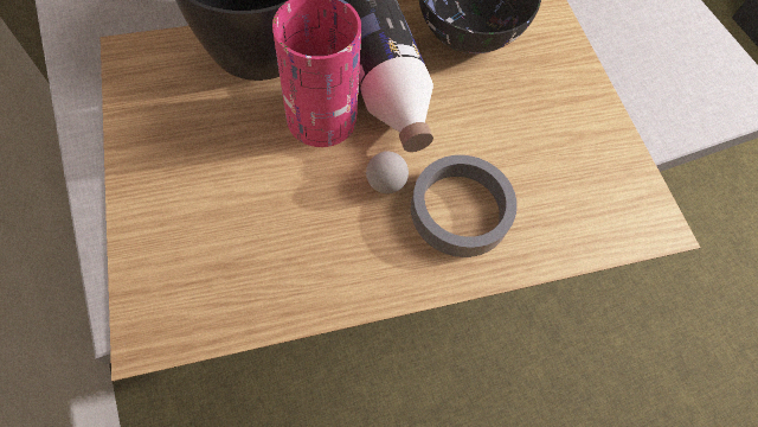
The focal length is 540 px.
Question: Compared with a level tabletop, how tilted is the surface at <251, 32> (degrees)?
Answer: 85°.

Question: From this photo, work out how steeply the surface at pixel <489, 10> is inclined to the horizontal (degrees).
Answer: 46°.

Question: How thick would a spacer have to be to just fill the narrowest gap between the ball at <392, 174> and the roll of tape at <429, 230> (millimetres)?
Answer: 9 millimetres.

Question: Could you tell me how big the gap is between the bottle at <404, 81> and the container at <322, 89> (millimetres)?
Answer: 5 millimetres.

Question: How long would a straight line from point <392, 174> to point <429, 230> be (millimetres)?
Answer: 60 millimetres.

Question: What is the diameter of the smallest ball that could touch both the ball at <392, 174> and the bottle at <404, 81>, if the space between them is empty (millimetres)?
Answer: 7 millimetres.

